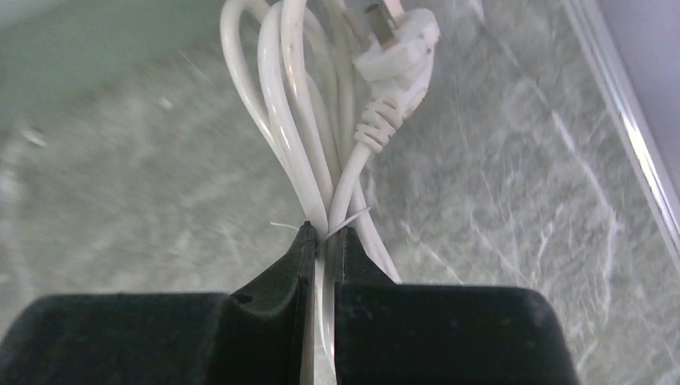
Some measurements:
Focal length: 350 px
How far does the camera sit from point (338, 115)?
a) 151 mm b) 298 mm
a)
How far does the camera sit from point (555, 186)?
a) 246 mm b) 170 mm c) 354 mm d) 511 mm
a)
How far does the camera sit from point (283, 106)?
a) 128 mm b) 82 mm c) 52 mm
a)
